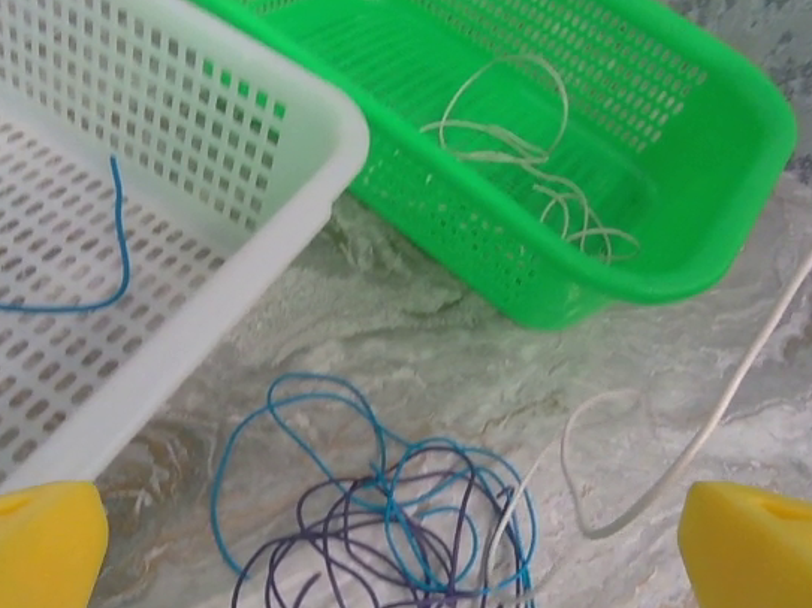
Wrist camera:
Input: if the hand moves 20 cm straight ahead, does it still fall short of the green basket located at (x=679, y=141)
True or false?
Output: true
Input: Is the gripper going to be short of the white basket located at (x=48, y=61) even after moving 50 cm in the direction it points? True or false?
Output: false
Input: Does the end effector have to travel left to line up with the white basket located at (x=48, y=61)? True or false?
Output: true
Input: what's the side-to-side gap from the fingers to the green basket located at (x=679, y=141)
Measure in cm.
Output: right by 21.0 cm
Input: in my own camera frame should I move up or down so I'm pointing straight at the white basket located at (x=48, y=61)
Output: up
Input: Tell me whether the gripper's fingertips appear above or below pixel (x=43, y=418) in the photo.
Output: below
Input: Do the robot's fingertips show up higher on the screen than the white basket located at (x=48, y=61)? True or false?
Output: false
